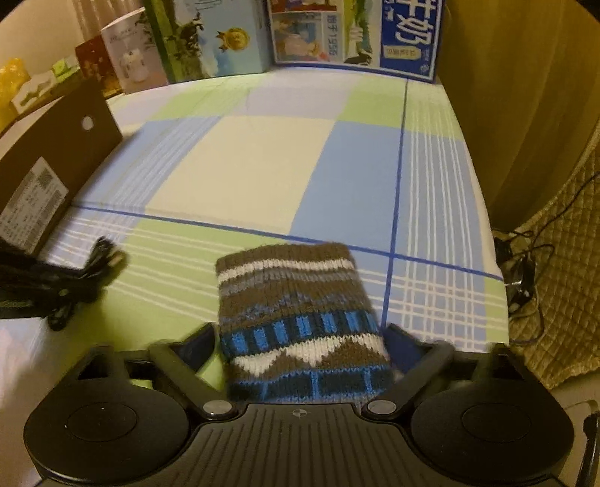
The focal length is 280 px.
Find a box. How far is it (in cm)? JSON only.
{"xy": [380, 36], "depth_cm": 32.1}
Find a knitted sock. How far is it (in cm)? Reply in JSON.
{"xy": [300, 337], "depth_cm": 12.2}
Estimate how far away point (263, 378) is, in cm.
11.3
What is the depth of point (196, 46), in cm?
36.4
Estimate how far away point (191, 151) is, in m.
0.28
